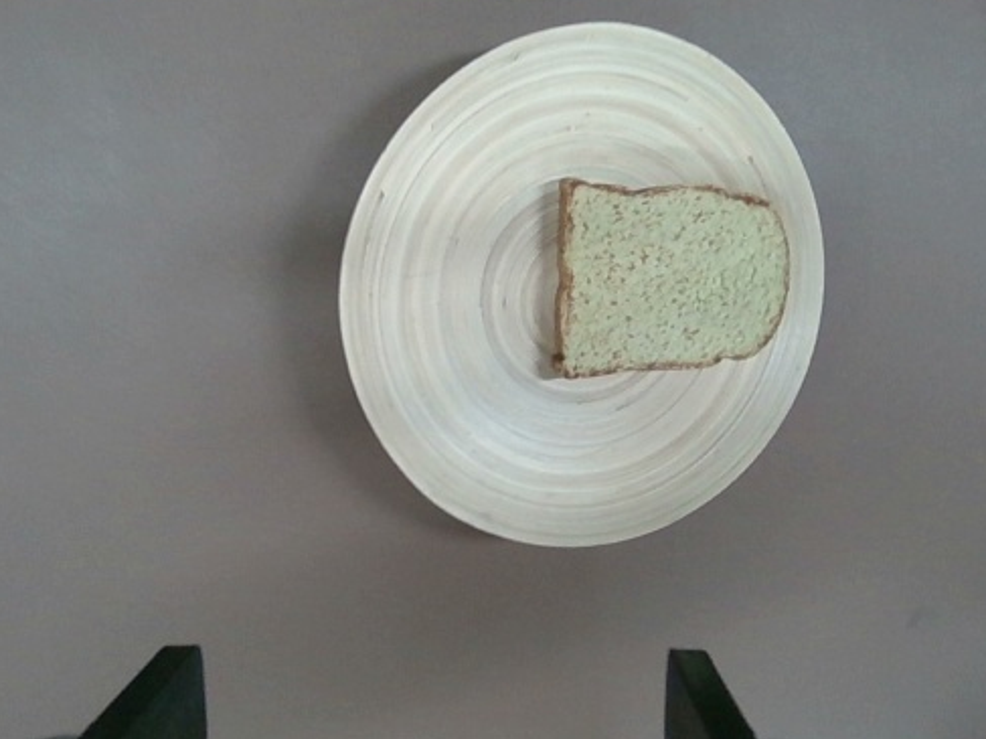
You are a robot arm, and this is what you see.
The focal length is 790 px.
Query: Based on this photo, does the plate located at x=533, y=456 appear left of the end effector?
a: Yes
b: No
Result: b: No
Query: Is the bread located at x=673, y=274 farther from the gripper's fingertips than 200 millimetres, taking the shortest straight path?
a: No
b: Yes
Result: b: Yes
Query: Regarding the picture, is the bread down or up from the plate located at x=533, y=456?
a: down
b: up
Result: b: up
